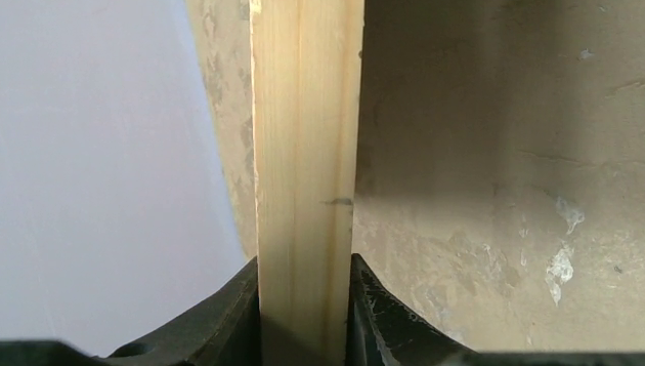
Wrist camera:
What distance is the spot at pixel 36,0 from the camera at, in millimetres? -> 526 mm
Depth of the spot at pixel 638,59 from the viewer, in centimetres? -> 20.9 cm
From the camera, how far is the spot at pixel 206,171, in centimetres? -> 63.8 cm
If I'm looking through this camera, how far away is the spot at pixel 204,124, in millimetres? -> 639 mm
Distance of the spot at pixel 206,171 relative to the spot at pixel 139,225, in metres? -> 0.117 m
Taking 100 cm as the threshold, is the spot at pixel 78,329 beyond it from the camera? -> no
